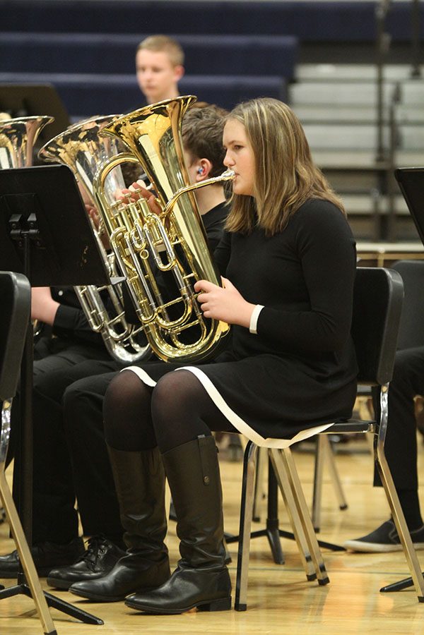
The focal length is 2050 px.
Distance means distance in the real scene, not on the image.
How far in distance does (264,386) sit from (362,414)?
9.44 feet

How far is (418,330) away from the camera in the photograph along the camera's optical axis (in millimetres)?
7074

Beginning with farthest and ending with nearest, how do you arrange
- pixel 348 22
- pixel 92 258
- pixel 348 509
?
pixel 348 22
pixel 348 509
pixel 92 258

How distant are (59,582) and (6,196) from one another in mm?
1134

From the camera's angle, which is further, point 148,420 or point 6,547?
point 6,547

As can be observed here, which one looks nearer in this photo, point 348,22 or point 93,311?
point 93,311

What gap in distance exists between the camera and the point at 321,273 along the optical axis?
16.3 ft

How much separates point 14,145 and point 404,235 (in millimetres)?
8765

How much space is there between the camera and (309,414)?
16.7 feet

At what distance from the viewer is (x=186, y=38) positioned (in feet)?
52.1

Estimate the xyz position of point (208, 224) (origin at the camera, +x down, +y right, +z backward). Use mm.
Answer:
(-271, -11, -5914)

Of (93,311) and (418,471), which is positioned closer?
(93,311)

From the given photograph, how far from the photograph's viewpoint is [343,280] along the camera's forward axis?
5.00 meters

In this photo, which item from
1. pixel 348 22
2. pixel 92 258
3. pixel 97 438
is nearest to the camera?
pixel 92 258

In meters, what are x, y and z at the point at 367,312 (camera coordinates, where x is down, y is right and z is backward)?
(-0.01, 0.42, -5.51)

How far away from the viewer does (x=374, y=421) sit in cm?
547

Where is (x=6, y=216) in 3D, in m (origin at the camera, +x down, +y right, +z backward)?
(-0.24, -0.49, -4.88)

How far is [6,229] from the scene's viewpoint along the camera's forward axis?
4.92m

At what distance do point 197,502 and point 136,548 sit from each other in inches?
14.5

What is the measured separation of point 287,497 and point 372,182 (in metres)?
8.73

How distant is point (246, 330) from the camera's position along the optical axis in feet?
17.4

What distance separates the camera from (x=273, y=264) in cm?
513

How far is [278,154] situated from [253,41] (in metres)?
10.8
